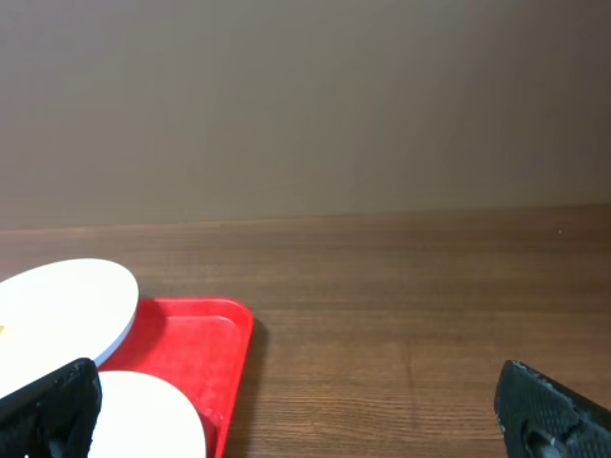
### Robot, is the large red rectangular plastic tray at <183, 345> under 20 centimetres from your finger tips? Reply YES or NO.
NO

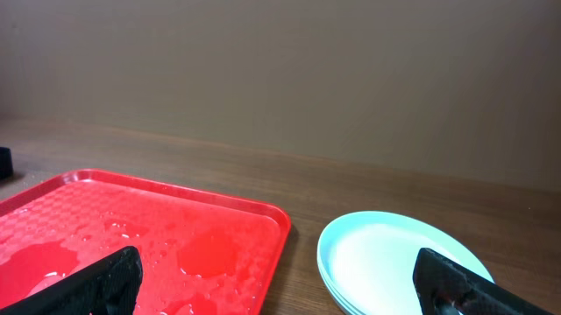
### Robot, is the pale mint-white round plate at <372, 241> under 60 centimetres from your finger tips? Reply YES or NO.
YES

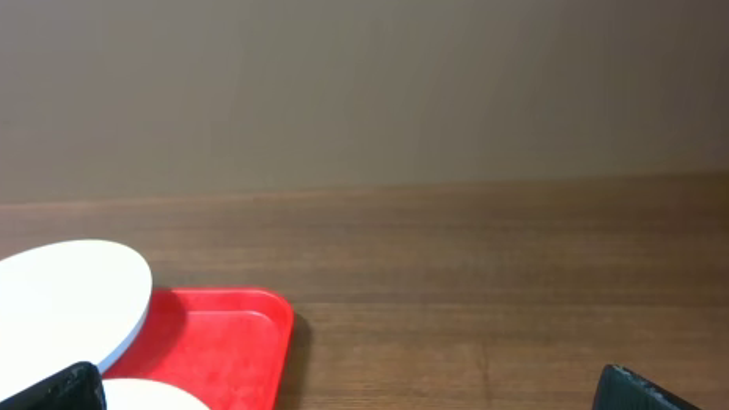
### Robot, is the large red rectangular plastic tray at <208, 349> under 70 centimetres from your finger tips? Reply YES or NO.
YES

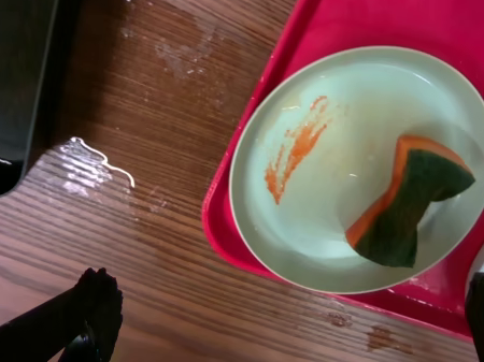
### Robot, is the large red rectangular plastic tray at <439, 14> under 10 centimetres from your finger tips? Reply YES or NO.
NO

